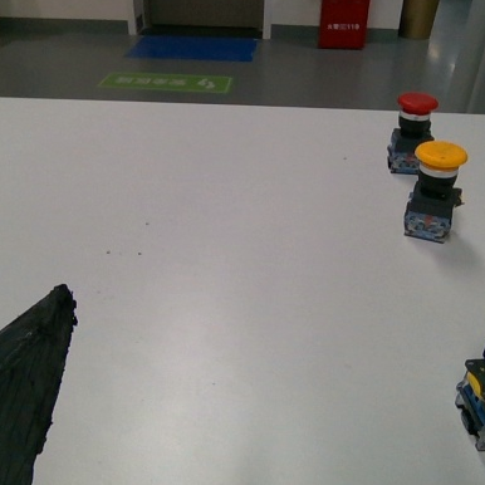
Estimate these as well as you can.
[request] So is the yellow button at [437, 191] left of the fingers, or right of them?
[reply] Right
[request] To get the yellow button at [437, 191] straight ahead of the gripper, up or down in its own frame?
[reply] Down
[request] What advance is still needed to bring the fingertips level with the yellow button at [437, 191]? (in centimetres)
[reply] Approx. 25.2 centimetres
